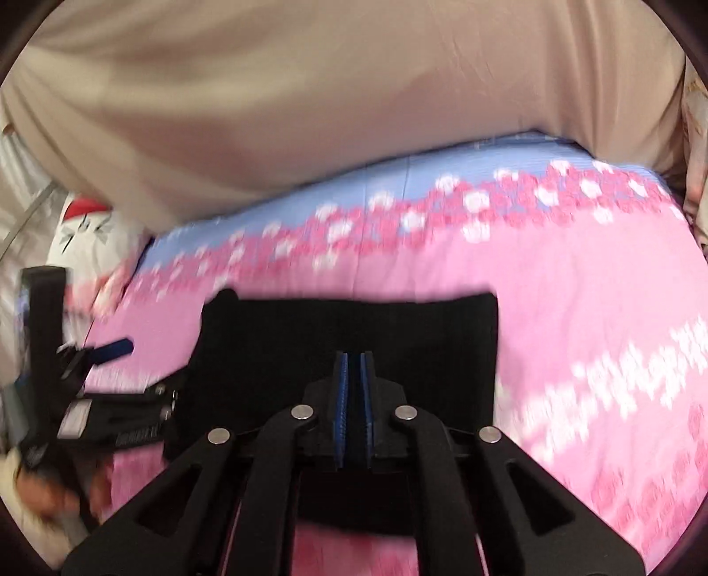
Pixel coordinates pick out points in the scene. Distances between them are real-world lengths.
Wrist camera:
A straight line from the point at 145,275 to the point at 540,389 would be 818 millimetres long.
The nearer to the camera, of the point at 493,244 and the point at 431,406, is the point at 431,406.
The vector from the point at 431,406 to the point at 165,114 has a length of 489 millimetres.
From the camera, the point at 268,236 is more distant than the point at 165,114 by 170 millimetres.
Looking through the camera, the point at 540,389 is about 170 millimetres away.
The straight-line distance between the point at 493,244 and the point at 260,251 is 335 millimetres.
